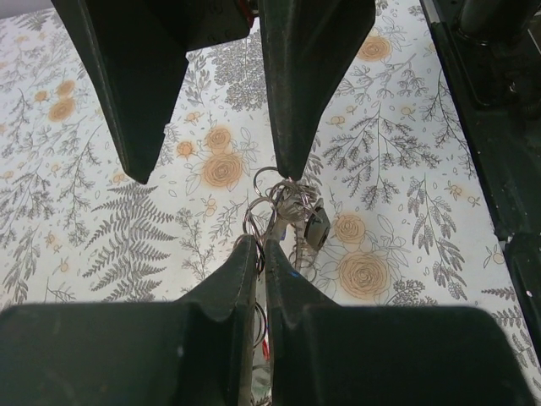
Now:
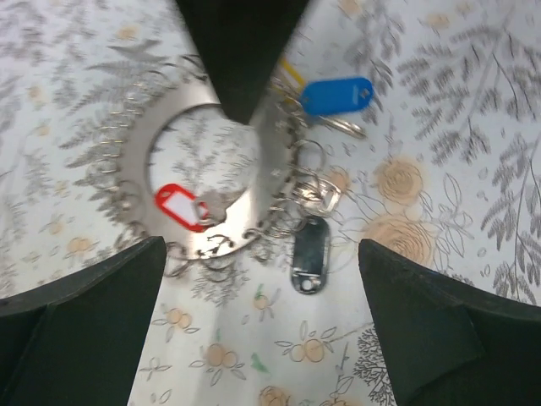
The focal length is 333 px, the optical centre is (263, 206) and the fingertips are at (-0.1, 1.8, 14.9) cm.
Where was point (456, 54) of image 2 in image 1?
[356, 137]
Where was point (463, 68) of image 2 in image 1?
[364, 145]
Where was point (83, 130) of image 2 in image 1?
[100, 258]
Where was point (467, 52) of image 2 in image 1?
[362, 134]
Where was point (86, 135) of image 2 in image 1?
[103, 261]
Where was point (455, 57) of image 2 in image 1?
[356, 139]
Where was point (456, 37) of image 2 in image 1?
[353, 127]
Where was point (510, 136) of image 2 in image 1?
[407, 179]
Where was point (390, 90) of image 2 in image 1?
[322, 170]
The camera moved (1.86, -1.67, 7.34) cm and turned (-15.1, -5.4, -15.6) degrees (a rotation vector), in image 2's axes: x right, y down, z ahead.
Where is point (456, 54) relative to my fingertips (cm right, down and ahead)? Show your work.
Same point in image 1: (356, 137)
Lens distortion: small, but there's too little parallax to triangulate reliably
Depth by eye ≈ 21.9 cm
Right of the camera ≈ 12.9 cm
Down from the camera ≈ -10.1 cm
From the fingertips = (right, down, depth) - fingertips = (12.9, -10.1, 21.9) - (-0.1, 1.8, 14.9) = (13.0, -11.9, 7.0) cm
Between the fingers? no
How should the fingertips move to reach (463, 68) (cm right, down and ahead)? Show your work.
Same point in image 1: (364, 145)
Lens distortion: small, but there's too little parallax to triangulate reliably
Depth by eye ≈ 21.5 cm
Right of the camera ≈ 13.1 cm
Down from the camera ≈ -9.0 cm
From the fingertips = (right, down, depth) - fingertips = (13.1, -9.0, 21.5) - (-0.1, 1.8, 14.9) = (13.2, -10.8, 6.6) cm
Between the fingers? no
